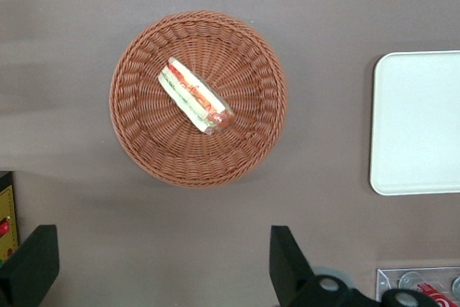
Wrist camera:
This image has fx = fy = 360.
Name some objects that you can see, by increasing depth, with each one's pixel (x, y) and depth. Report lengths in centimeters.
1. packaged bread: [203, 108], 54.6 cm
2. brown wicker basket: [234, 60], 60.7 cm

